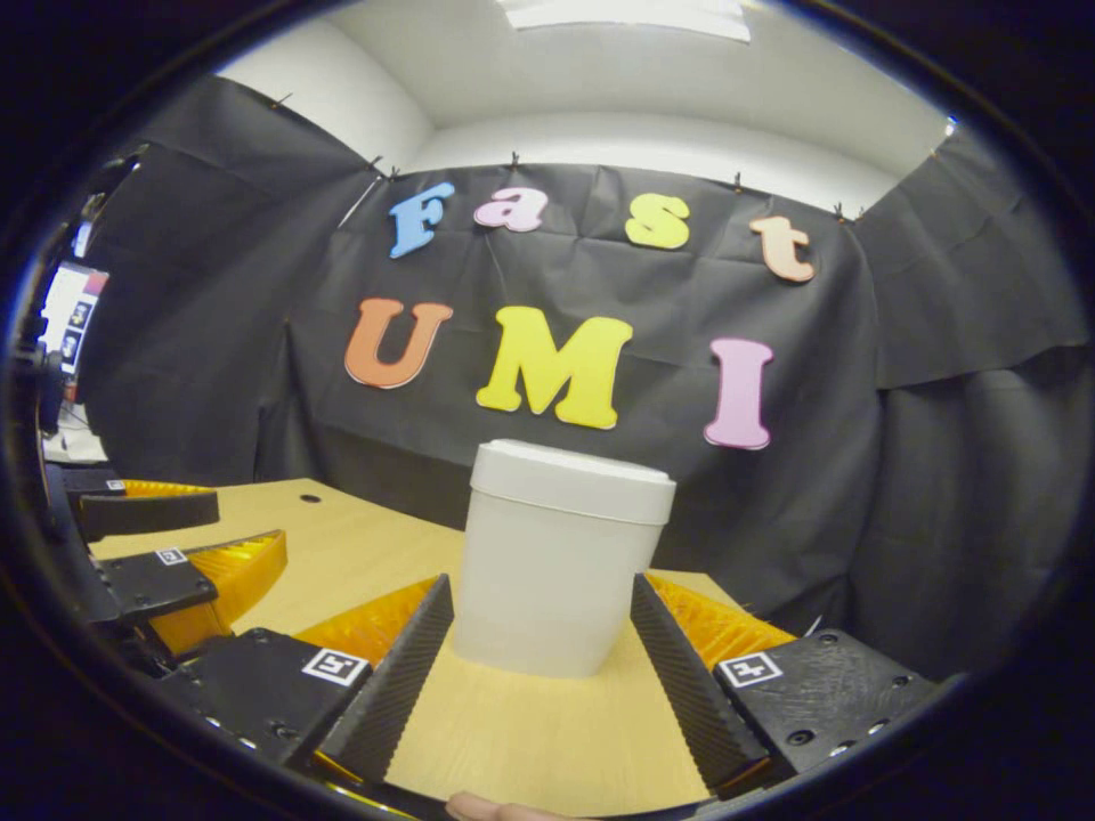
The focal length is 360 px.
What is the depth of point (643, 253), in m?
0.90
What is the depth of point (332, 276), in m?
0.94
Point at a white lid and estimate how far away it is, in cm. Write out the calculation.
Pixel: (537, 474)
Endpoints: (476, 462), (671, 501)
Size in the image = √((671 - 476)² + (501 - 462)²) = 199 px
Actual size ≈ 18.1 cm
Distance = focal length × actual size / size in the image = 360 × 18.1 / 199 = 32.7 cm
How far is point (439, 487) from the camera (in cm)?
87.9
